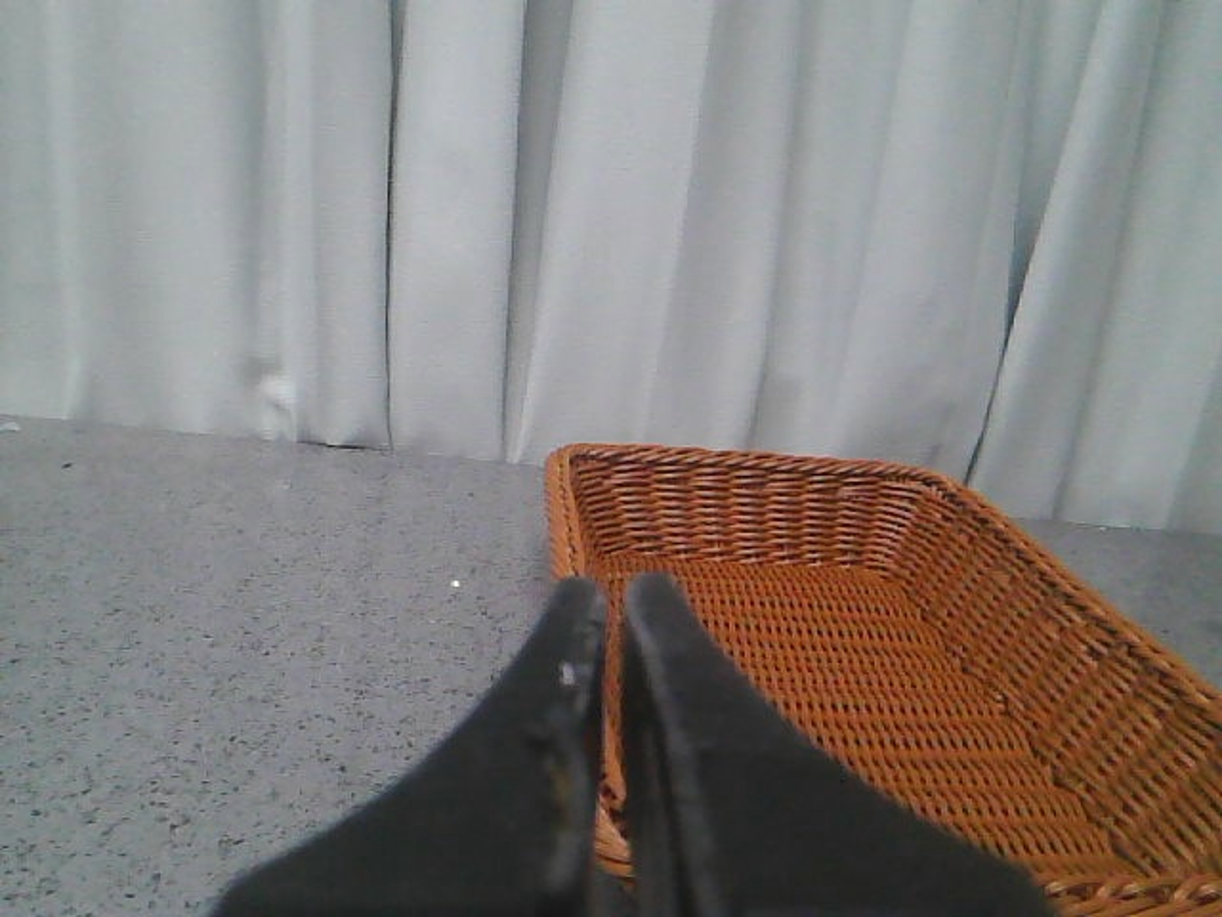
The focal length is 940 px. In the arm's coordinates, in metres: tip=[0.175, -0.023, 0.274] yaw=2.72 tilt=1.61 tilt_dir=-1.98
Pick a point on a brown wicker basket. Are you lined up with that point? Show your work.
Brown wicker basket: at (860, 652)
Going straight down, the gripper lands: below the picture
Gap right in the picture ≈ 0.149 m
Gap up in the picture ≈ 0.293 m
Picture right, in the arm's axes = (cos(yaw), sin(yaw)) = (cos(2.72), sin(2.72)) = (-0.912, 0.409)
Picture up, in the arm's axes = (-sin(yaw), cos(yaw)) = (-0.409, -0.912)
Move = gap right · picture right + gap up · picture up = 0.149 · (-0.912, 0.409) + 0.293 · (-0.409, -0.912) = (-0.256, -0.206) m
New position = tip + move = (0.175, -0.023) + (-0.256, -0.206) = (-0.081, -0.229) m
Length of the move = √((-0.256)² + (-0.206)²) = 0.329 m
Lined up (within 0.02 m)? 0.329 ≥ 0.02, so no
